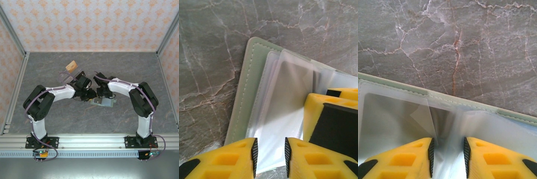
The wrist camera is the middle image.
(1) The green card holder at pixel (244, 93) — depth? (Unit: cm)
Solution: roughly 9.5 centimeters
(2) aligned with the green card holder at pixel (244, 93) within 5 centimeters?
Solution: yes
